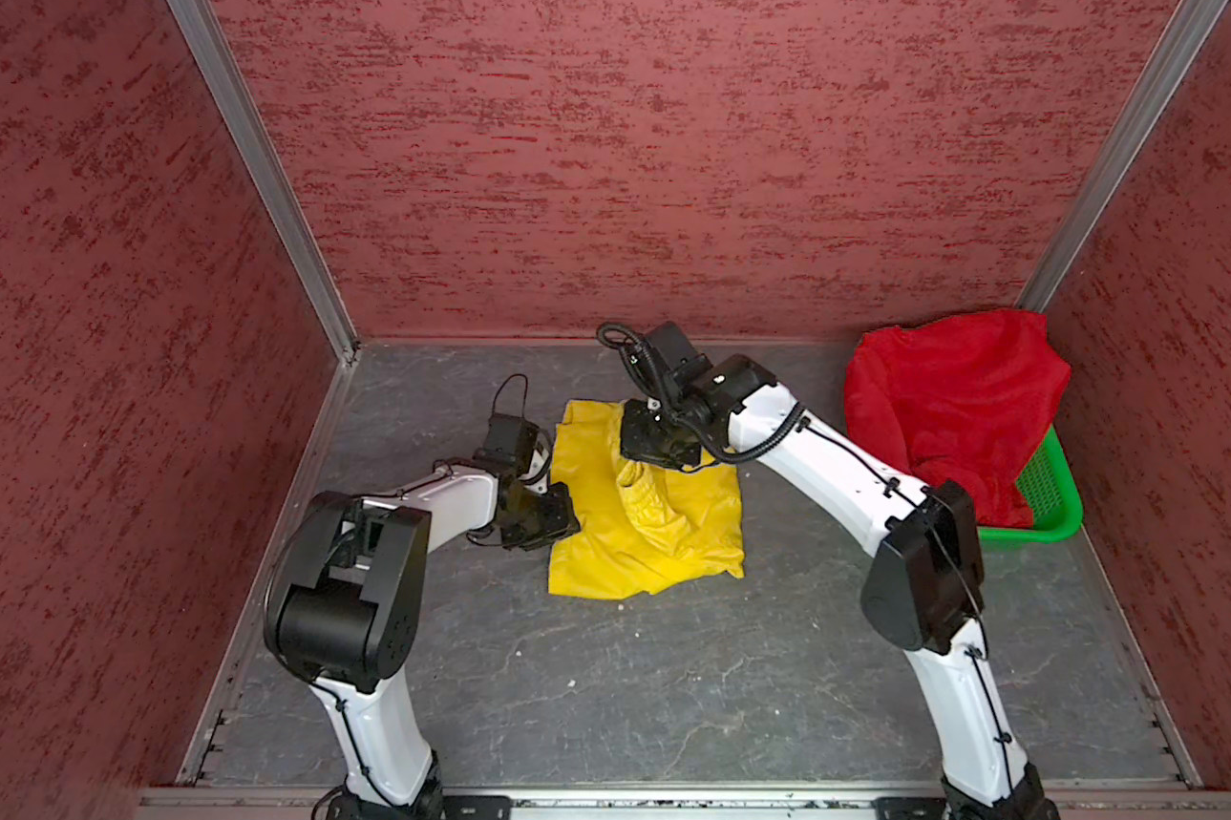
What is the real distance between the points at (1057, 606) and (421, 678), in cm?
84.3
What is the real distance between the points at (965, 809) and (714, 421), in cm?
44.8
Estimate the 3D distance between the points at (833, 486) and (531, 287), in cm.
74.1
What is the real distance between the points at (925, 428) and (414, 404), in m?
0.815
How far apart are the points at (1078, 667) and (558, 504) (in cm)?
69.7
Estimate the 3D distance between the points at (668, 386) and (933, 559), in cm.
30.2
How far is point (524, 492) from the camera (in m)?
0.849
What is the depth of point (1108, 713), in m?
0.847
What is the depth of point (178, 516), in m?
0.836
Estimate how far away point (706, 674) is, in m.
0.871
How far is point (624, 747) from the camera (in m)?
0.814
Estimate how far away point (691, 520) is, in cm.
96.6
